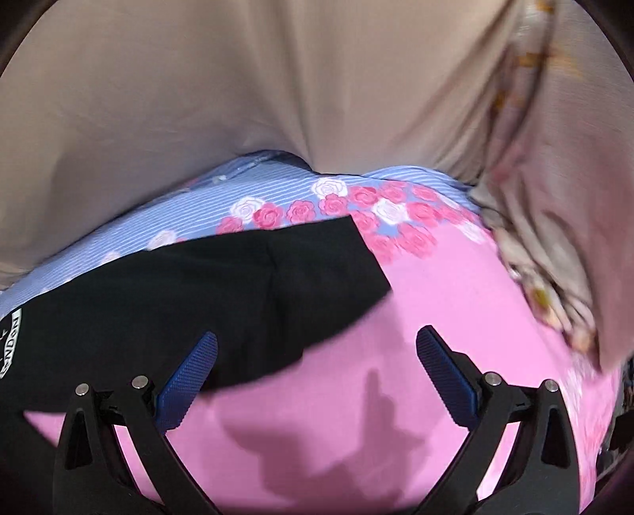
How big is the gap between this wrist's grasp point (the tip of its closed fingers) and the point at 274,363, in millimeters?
57

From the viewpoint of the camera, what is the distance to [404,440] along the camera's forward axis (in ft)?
0.387

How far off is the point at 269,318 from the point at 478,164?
13.50 inches

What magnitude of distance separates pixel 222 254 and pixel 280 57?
0.187 meters

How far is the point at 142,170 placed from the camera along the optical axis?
22.0cm

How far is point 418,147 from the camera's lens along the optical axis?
0.261m

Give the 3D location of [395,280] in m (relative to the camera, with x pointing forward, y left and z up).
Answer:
(0.194, -0.065, -0.018)

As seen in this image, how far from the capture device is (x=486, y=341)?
0.151 m

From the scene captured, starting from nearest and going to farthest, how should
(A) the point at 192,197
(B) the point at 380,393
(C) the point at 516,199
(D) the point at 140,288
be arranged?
(B) the point at 380,393 < (D) the point at 140,288 < (C) the point at 516,199 < (A) the point at 192,197

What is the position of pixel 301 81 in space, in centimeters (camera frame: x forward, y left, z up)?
(17.7, 1.4, 15.9)

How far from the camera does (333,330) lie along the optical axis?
0.171m

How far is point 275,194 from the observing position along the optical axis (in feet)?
0.883

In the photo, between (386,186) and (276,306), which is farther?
(386,186)

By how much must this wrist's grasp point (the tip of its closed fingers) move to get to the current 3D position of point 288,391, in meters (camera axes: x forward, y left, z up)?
(0.019, 0.020, -0.055)

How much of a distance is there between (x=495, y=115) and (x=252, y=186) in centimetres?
32.9

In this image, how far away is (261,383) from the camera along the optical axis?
0.152 meters

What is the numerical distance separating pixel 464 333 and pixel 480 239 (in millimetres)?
114

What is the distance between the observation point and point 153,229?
10.09 inches

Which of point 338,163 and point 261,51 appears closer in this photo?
point 261,51

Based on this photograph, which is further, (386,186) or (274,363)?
(386,186)

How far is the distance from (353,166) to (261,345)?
218 mm

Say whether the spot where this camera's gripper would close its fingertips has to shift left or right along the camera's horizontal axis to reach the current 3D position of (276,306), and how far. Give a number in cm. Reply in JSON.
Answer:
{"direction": "left", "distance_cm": 3.1}

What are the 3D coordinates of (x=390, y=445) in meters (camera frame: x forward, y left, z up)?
(0.118, -0.047, -0.121)

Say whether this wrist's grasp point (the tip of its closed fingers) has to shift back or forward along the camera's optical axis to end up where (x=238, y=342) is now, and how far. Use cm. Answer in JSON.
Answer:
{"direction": "forward", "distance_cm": 3.4}

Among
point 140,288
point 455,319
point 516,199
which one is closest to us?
point 455,319

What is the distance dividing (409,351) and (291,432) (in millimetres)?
100

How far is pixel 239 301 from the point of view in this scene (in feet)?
0.597
